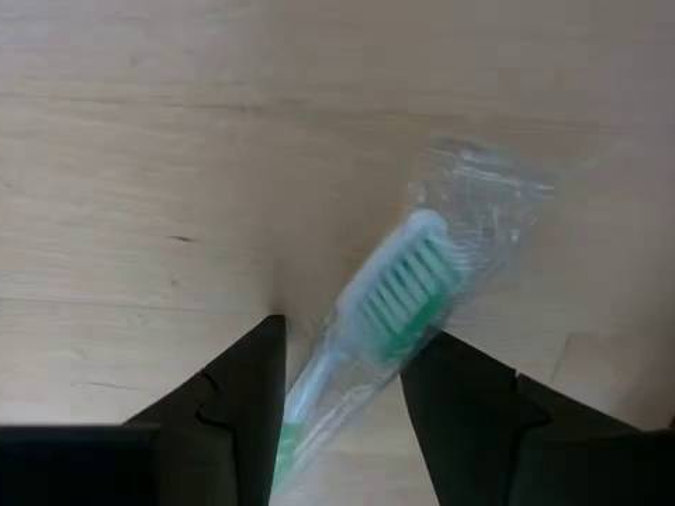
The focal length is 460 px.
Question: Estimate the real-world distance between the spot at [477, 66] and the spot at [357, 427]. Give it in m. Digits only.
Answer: 0.080

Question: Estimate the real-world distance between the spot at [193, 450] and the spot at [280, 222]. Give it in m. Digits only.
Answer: 0.049

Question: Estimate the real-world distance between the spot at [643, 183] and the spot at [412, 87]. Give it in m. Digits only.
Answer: 0.046

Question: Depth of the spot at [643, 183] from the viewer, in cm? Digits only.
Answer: 8.5

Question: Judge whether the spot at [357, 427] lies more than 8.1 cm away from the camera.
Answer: Yes

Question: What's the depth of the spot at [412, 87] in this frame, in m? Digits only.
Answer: 0.076

